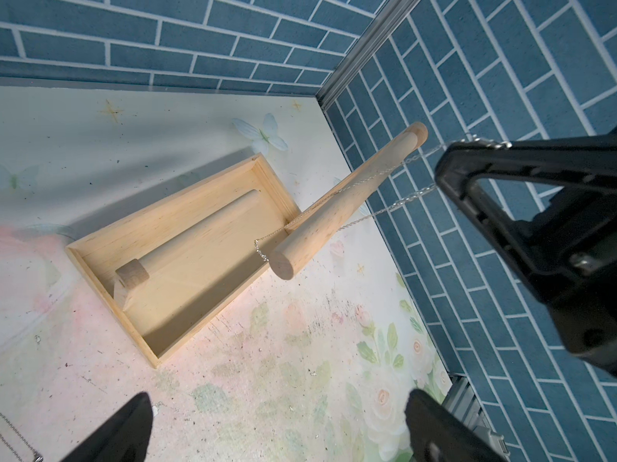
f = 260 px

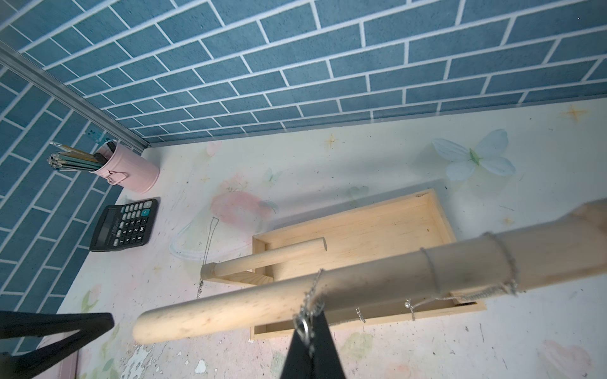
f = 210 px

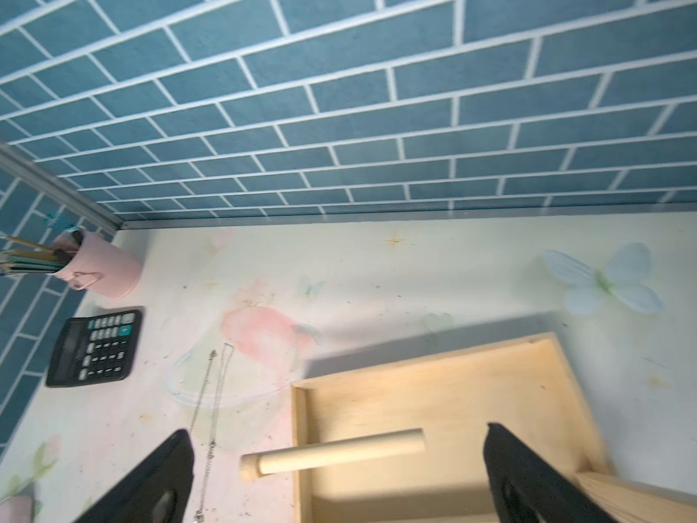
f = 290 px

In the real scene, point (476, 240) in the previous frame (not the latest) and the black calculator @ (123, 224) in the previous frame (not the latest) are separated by 71cm, point to point.
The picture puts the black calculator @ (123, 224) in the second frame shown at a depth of 55cm.
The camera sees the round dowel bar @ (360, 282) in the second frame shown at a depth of 10cm.
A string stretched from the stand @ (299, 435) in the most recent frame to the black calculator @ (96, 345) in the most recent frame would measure 43cm.
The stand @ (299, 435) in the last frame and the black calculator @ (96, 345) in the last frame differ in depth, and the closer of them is the stand.
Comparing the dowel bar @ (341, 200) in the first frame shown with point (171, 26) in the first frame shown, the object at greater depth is point (171, 26) in the first frame shown.
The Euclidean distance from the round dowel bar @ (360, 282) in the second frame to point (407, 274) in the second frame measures 2cm.
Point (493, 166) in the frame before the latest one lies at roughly 33cm from the camera.
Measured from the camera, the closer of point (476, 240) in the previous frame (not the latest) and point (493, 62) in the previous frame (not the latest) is point (476, 240) in the previous frame (not the latest).
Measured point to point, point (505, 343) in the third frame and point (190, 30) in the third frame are 46cm apart.
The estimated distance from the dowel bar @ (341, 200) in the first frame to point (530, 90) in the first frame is 47cm.
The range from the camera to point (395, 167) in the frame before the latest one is 39cm.
